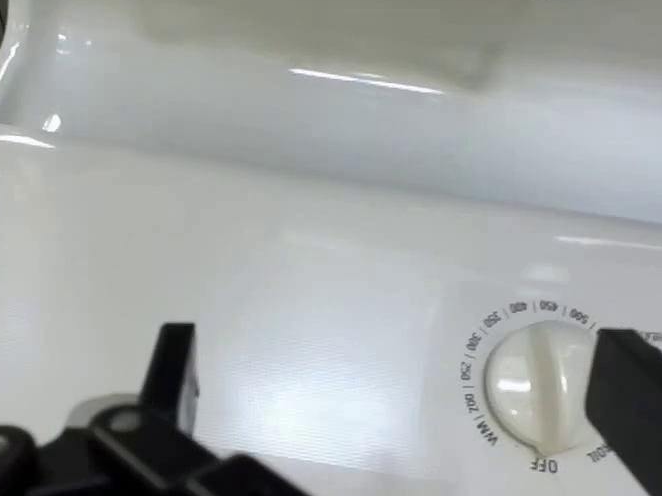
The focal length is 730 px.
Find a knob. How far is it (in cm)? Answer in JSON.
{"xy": [539, 383], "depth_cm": 29.2}
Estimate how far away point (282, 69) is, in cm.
43.1
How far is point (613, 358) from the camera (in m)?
0.15
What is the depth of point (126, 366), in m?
0.30
